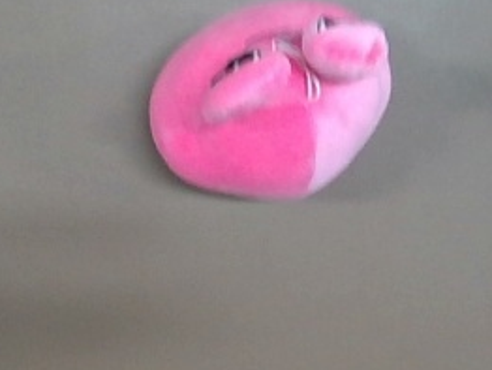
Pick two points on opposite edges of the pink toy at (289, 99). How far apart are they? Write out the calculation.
Real size ≈ 17.8 cm
Edge pixels: (151, 99), (387, 99)
Apparent size = 387 − 151 = 236 px
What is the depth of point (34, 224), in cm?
65.7
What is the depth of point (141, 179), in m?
0.65
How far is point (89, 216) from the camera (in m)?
0.66
